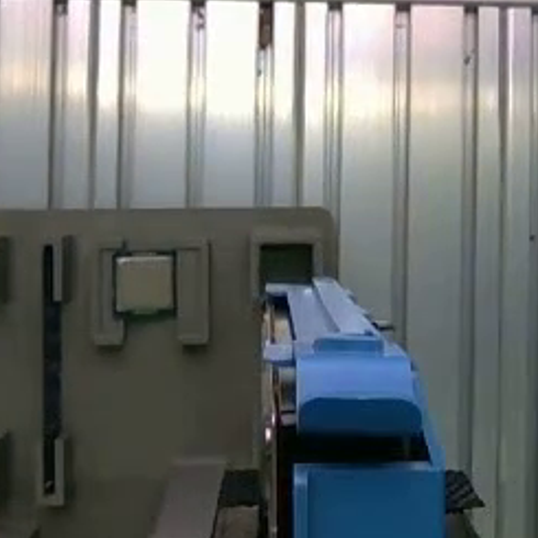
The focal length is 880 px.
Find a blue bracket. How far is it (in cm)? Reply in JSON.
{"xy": [367, 514], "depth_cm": 11.7}
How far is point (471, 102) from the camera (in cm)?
51.4
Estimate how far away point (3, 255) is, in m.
0.487
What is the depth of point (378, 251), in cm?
50.8
